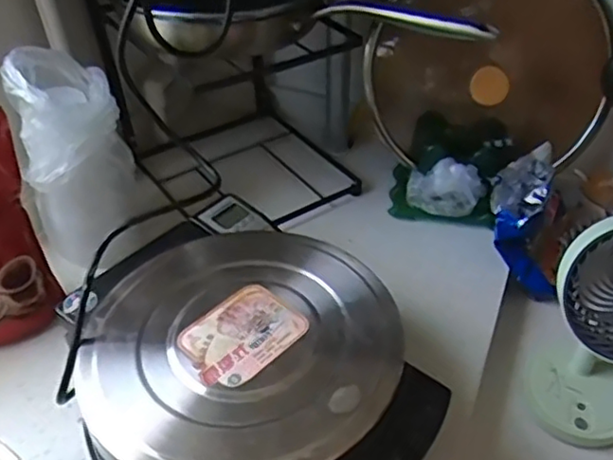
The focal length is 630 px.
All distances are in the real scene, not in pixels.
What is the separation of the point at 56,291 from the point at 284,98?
0.477m

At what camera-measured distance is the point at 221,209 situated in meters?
0.731

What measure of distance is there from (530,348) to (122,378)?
0.466 metres

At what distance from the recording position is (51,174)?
70.0cm

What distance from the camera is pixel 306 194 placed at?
35.53 inches

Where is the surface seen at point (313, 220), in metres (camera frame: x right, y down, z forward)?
(0.010, -0.013, 0.839)

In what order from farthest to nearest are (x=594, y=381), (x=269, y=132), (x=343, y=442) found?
(x=269, y=132)
(x=594, y=381)
(x=343, y=442)

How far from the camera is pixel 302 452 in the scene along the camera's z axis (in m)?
0.487

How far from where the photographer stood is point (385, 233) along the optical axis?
82.2 centimetres

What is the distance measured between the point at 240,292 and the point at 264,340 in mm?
61

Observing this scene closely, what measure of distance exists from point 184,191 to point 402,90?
1.166 feet

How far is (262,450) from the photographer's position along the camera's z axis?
19.08 inches

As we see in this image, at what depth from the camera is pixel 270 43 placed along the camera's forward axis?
72.8 cm

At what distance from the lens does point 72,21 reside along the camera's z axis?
76.2 cm

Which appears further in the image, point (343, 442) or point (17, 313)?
point (17, 313)

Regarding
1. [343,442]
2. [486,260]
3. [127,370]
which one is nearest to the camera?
[343,442]

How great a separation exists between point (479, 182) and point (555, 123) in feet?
0.906

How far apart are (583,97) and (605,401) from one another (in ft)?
1.510

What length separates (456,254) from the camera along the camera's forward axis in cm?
79.9

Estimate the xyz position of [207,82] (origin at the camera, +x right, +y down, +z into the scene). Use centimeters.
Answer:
(-10.1, -15.2, 66.8)

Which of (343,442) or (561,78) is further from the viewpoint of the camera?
(561,78)

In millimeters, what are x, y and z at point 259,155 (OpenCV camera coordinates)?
(-70, -113, 965)

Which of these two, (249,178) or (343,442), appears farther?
(249,178)
